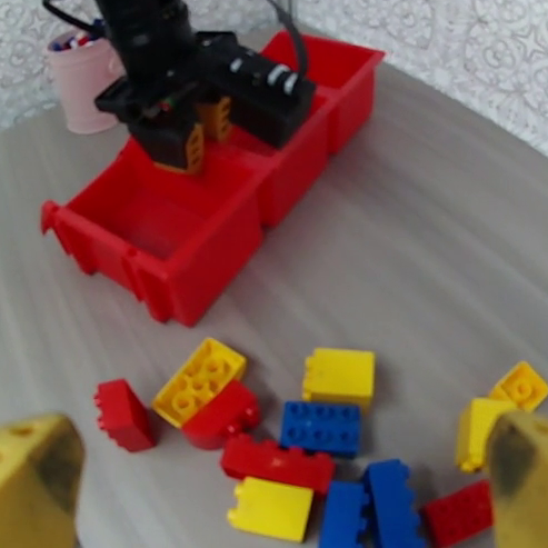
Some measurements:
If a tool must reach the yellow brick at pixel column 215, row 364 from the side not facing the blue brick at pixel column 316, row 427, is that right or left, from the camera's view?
Left

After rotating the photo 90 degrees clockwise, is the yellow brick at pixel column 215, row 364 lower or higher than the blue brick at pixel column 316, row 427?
Higher

